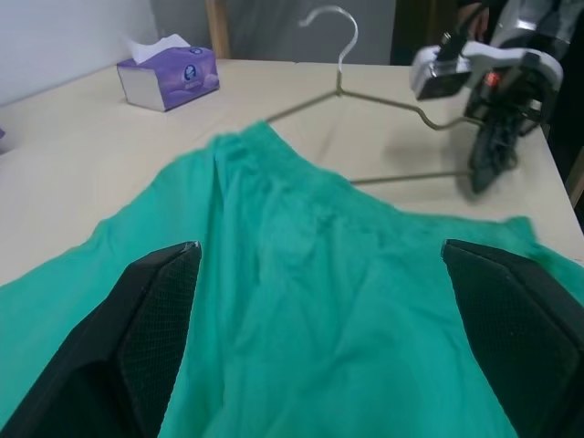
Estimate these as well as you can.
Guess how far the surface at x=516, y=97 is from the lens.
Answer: It's about 29.8 cm away.
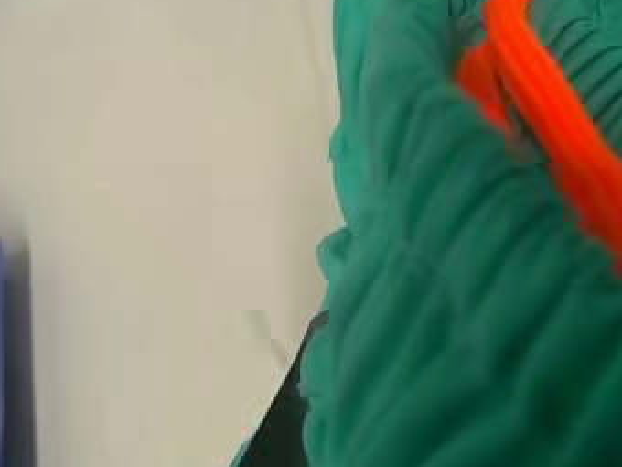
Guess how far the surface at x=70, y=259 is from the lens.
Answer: It's about 38.3 cm away.
